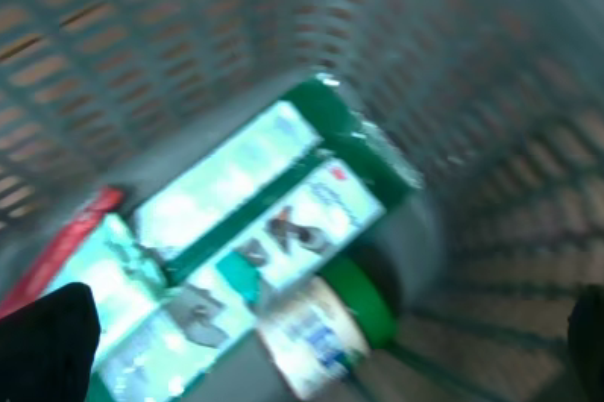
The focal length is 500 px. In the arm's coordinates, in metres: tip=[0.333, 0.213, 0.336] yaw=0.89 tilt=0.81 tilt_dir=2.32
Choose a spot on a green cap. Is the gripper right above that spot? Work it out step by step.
Green cap: at (342, 273)
Going straight down, the gripper lands at: (273, 311)
Offset right in the image ≈ 0.050 m
Offset up in the image ≈ 0.026 m
Image right, in the arm's axes = (cos(yaw), sin(yaw)) = (cos(0.89), sin(0.89)) = (0.629, 0.777)
Image up, in the arm's axes = (-sin(yaw), cos(yaw)) = (-0.777, 0.629)
Move = offset right * image right + offset up * image up = 0.050 * (0.629, 0.777) + 0.026 * (-0.777, 0.629) = (0.011, 0.055) m
New position = tip + move = (0.333, 0.213) + (0.011, 0.055) = (0.344, 0.268) m
Distance to move = sqrt(0.011^2 + 0.055^2) = 0.056 m
Lined up (within 0.02 m)? 0.056 >= 0.02, so no
